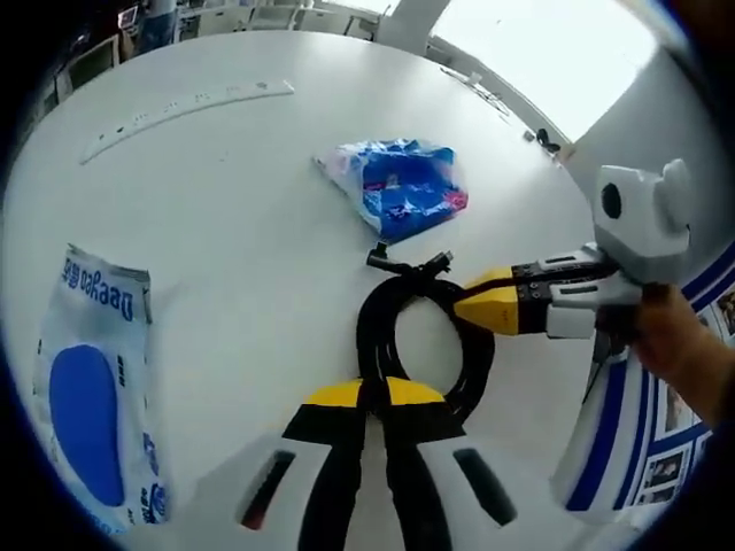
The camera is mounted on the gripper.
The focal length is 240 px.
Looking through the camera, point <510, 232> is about 11 inches away.
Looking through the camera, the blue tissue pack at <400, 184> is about 8 inches away.
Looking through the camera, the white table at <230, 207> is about 6 inches away.
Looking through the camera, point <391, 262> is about 6 inches away.
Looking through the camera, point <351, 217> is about 7 inches away.
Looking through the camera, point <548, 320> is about 5 inches away.
